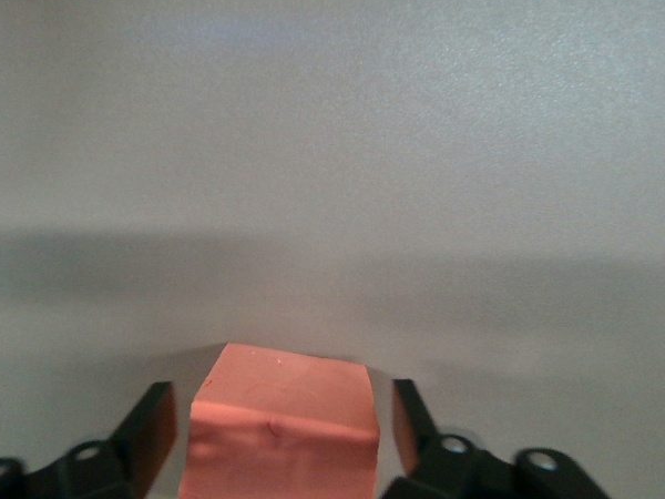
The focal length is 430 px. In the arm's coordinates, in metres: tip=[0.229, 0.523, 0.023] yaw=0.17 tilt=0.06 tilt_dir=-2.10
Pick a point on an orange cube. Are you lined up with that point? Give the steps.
Orange cube: pixel (286, 411)
Going straight down, the gripper lands at: (284, 390)
Gap right in the image ≈ 0.003 m
Gap up in the image ≈ 0.007 m (as if seen from straight overhead; perspective puts the point's pixel below the landing spot)
Image right, in the arm's axes = (cos(yaw), sin(yaw)) = (cos(0.17), sin(0.17)) = (0.986, 0.169)
Image up, in the arm's axes = (-sin(yaw), cos(yaw)) = (-0.169, 0.986)
Move = gap right × image right + gap up × image up = 0.003 × (0.986, 0.169) + 0.007 × (-0.169, 0.986) = (0.002, 0.007) m
Goal = tip + move = (0.229, 0.523) + (0.002, 0.007) = (0.231, 0.530) m
Distance to move = √(0.002² + 0.007²) = 0.007 m
Lined up (within 0.02 m)? 0.007 < 0.02, so yes
